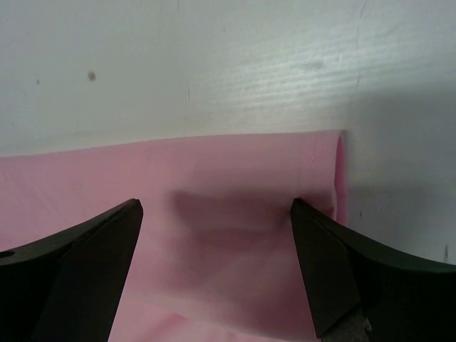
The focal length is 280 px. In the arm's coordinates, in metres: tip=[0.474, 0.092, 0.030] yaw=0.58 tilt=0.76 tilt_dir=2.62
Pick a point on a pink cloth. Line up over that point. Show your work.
Pink cloth: at (214, 276)
Going straight down, the gripper lands at: (225, 199)
Offset right in the picture ≈ -0.009 m
Offset up in the picture ≈ -0.054 m
Picture right, in the arm's axes = (cos(yaw), sin(yaw)) = (cos(0.58), sin(0.58)) = (0.836, 0.548)
Picture up, in the arm's axes = (-sin(yaw), cos(yaw)) = (-0.548, 0.836)
Move = offset right · picture right + offset up · picture up = -0.009 · (0.836, 0.548) + (-0.054) · (-0.548, 0.836) = (0.022, -0.050) m
Goal = tip + move = (0.474, 0.092) + (0.022, -0.050) = (0.496, 0.042) m
Distance to move = √(0.022² + (-0.050)²) = 0.055 m
Lined up before moving (within 0.02 m)? 0.055 ≥ 0.02, so no
